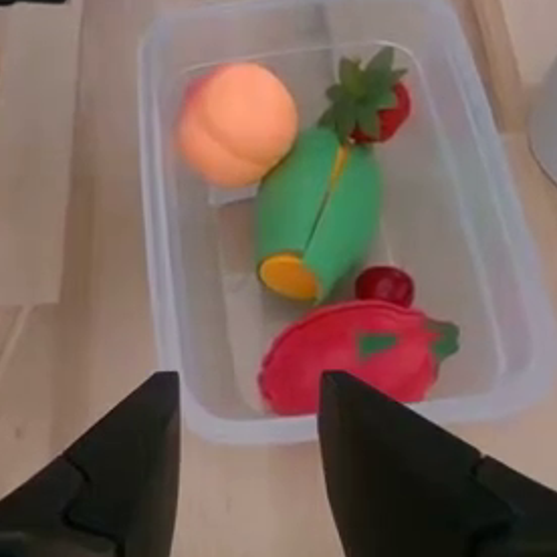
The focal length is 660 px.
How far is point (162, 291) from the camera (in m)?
0.211
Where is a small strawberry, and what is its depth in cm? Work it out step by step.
Pixel: (370, 97)
Endpoints: (353, 59), (372, 141)
Span in pixels = sqrt((372 - 353)^2 + (141 - 59)^2) = 84 px
Physical span: about 3.6 cm
Distance = focal length * physical span / span in pixels = 660 * 3.6 / 84 = 28.3 cm
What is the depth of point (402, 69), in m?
0.270
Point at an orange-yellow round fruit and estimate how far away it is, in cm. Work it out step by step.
Pixel: (235, 136)
Endpoints: (192, 166), (279, 79)
Span in pixels = sqrt((279 - 192)^2 + (166 - 79)^2) = 123 px
Physical span: about 4.8 cm
Distance = focal length * physical span / span in pixels = 660 * 4.8 / 123 = 25.8 cm
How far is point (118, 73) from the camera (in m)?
0.355
